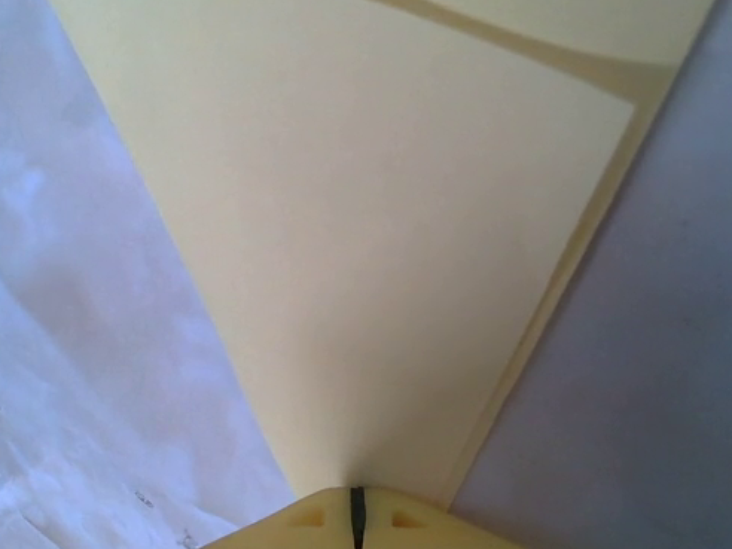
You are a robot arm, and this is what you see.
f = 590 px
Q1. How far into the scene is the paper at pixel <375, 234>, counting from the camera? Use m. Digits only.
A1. 0.075

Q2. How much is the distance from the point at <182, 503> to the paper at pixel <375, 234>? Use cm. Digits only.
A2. 7.9

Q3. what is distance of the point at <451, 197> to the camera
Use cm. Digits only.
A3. 6.8

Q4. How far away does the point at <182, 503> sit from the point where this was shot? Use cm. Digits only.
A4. 11.8

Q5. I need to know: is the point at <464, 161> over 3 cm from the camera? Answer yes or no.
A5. Yes

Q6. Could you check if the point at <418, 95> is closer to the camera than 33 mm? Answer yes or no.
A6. No

